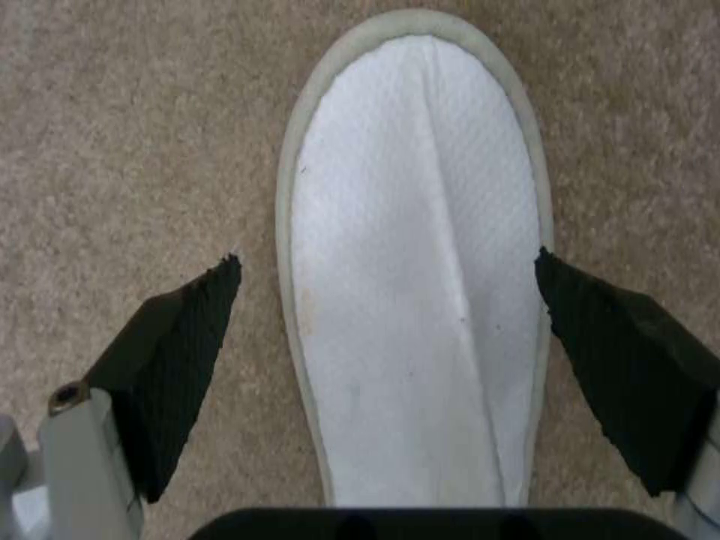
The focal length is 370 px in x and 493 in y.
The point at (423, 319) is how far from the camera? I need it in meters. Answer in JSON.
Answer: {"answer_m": 0.13}
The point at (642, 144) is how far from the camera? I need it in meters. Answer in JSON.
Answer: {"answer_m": 0.15}
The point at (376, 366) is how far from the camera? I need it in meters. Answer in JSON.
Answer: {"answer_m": 0.14}
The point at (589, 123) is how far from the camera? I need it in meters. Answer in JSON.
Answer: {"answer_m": 0.15}
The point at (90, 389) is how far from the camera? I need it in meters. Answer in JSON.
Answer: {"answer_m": 0.07}
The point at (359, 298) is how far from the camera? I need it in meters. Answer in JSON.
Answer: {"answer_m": 0.14}
